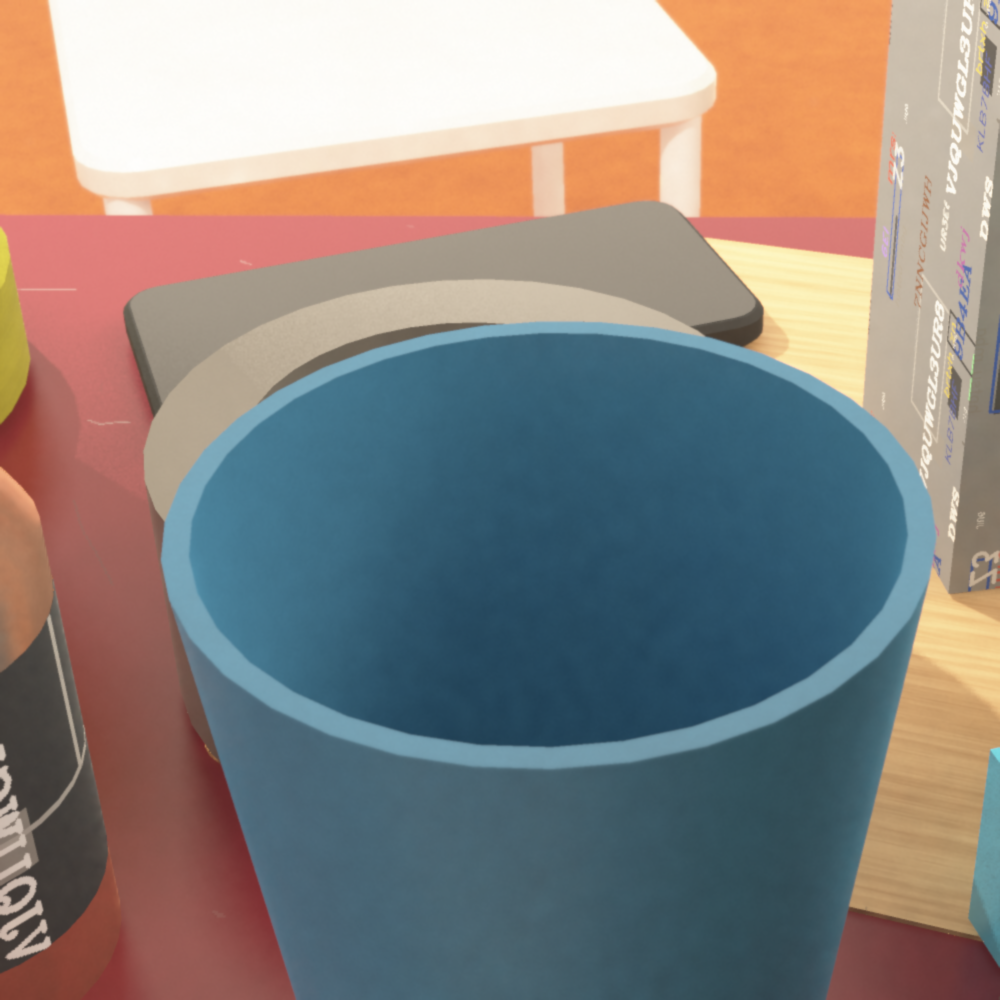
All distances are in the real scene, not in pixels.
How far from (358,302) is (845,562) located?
0.179 m

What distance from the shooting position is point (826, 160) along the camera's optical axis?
2301 millimetres

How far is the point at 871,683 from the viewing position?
7.82 inches

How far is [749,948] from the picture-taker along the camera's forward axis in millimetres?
212

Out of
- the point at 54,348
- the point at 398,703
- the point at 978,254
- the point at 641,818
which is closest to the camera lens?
the point at 641,818

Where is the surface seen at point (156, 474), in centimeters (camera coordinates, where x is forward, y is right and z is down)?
(34.7, -6.0, -0.4)

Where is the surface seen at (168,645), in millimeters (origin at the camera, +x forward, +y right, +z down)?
(387, -64, 28)

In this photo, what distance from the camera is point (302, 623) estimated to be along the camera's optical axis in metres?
0.251

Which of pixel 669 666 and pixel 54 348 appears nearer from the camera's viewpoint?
pixel 669 666

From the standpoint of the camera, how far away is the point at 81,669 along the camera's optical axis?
38.2 centimetres

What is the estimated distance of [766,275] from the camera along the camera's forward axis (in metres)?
0.499

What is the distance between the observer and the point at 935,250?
37.1 cm

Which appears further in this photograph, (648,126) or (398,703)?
(648,126)

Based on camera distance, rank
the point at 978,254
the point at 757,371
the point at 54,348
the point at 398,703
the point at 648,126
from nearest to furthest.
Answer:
the point at 757,371 → the point at 398,703 → the point at 978,254 → the point at 54,348 → the point at 648,126

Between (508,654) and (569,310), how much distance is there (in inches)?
5.12

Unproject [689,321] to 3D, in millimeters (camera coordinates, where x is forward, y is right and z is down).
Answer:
(464, 44, -42)

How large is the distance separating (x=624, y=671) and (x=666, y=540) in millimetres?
22

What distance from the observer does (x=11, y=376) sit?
17.85 inches

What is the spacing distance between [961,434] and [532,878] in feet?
0.648

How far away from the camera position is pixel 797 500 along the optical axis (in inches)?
9.63

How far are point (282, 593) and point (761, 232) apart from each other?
30.1 cm

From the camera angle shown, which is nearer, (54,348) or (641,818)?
(641,818)

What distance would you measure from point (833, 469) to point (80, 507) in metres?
0.230
